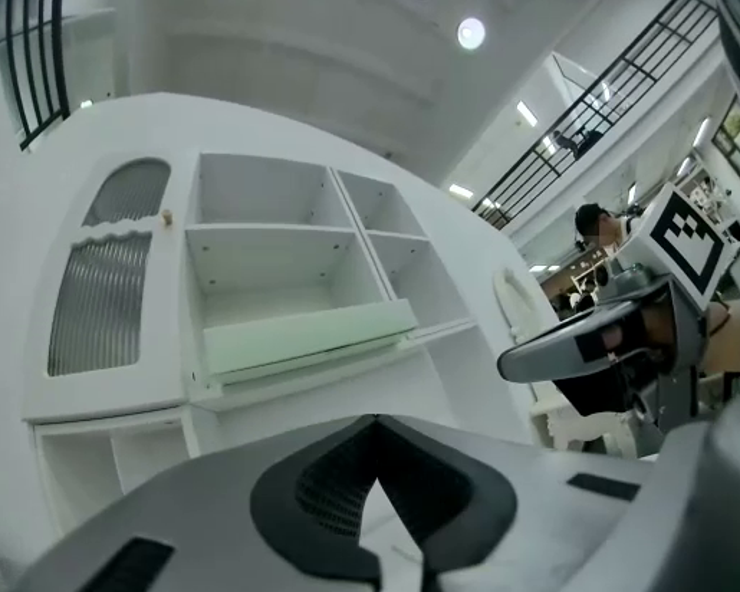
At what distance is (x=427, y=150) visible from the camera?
433.6cm

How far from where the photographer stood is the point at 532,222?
3.64m

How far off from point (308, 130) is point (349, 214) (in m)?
1.35

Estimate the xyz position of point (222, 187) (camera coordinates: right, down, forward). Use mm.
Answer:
(-454, -339, 563)

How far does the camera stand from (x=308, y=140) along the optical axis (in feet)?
4.18

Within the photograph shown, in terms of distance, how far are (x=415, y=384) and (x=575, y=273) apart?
7761mm

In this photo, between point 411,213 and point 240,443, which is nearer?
point 240,443

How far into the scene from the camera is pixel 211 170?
1.652 feet

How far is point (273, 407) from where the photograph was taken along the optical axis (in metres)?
0.46

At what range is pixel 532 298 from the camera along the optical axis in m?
1.44

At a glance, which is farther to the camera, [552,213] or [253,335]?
[552,213]

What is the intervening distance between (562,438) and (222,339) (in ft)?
4.72

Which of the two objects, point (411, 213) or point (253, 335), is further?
point (411, 213)

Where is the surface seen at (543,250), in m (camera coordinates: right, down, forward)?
(4.208, -1.160, 4.381)

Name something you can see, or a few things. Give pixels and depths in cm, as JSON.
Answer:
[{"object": "board", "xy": [306, 344], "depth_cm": 27.8}]

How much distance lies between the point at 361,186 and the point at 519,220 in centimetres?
441.8

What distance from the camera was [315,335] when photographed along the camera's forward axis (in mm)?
289

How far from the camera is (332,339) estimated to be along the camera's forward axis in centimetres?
29.8
